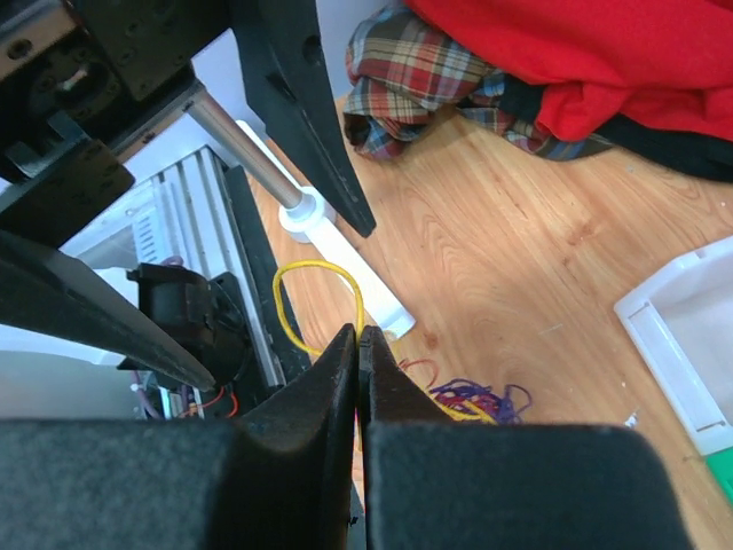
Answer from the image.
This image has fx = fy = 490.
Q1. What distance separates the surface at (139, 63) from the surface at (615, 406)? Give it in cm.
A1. Around 39.0cm, point to point.

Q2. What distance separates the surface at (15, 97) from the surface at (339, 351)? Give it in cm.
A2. Around 11.0cm, point to point.

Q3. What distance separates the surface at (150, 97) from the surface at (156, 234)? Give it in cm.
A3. Around 50.4cm, point to point.

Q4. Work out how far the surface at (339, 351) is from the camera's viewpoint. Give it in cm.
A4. Looks like 11.8cm.

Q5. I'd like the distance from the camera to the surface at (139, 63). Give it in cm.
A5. About 13.9cm from the camera.

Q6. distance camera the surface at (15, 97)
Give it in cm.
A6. Estimated at 13.3cm.

